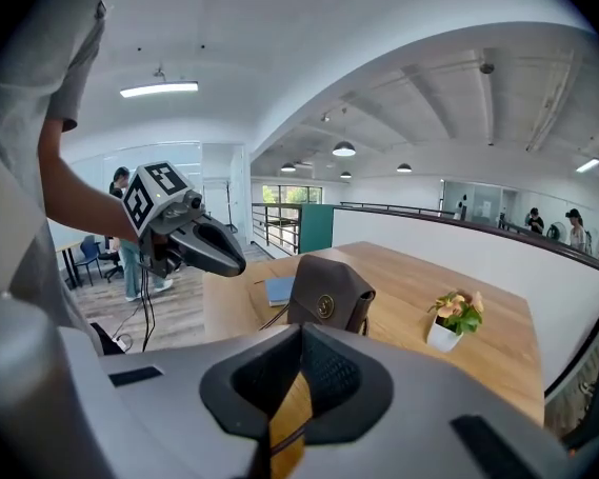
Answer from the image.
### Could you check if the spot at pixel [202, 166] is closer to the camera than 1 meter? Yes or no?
No.

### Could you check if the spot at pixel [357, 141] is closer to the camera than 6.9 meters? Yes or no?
Yes.

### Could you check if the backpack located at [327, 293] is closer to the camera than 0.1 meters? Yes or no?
No.

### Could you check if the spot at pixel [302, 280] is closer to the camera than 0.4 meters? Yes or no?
Yes.

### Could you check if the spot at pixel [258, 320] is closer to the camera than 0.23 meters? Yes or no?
No.

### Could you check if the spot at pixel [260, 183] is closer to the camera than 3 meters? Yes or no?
No.

